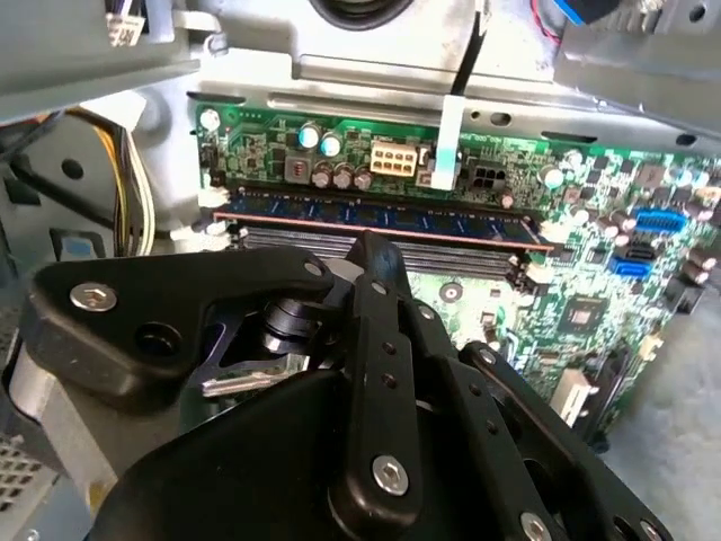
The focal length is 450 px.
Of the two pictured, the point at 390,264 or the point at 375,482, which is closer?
the point at 375,482

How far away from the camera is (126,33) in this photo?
0.143 m

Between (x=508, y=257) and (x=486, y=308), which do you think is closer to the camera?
(x=508, y=257)

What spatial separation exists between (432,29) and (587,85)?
0.217ft

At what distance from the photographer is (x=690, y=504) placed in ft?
0.715

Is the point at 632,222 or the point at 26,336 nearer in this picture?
the point at 26,336

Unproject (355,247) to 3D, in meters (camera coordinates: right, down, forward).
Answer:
(-0.001, -0.008, 0.155)

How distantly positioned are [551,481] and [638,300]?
17.5cm

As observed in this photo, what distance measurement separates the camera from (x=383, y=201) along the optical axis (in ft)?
0.644

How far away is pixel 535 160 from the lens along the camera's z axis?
19.4 cm

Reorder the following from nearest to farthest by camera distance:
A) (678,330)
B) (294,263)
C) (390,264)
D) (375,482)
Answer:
(375,482), (294,263), (390,264), (678,330)

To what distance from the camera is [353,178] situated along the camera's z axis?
0.191 metres

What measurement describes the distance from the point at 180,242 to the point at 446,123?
0.144 m

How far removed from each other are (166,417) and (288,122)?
0.484 ft

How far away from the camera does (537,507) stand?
0.068 metres

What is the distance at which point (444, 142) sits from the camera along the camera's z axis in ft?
0.573

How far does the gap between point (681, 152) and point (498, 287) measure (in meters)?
0.101

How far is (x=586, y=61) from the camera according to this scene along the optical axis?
0.528 ft

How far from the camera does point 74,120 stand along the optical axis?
0.654 feet

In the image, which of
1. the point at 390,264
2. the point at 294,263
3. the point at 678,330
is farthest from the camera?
the point at 678,330

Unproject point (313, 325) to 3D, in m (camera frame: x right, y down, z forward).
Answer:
(-0.011, 0.014, 0.109)

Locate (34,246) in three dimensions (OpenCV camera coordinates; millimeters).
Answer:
(-171, -12, 231)

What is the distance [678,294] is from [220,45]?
233mm
